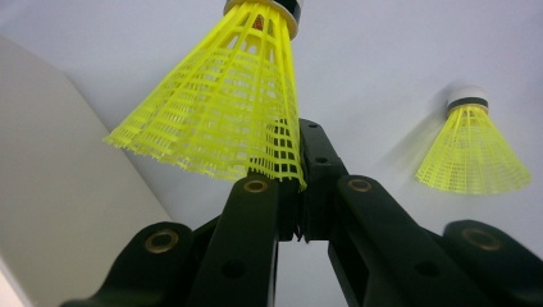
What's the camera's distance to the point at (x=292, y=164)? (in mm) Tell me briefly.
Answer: From the viewpoint of this photo, the point at (x=292, y=164) is 92 millimeters away.
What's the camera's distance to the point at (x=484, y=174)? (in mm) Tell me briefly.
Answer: From the viewpoint of this photo, the point at (x=484, y=174) is 206 millimeters away.
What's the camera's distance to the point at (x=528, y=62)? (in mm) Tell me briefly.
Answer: From the viewpoint of this photo, the point at (x=528, y=62) is 238 millimeters away.
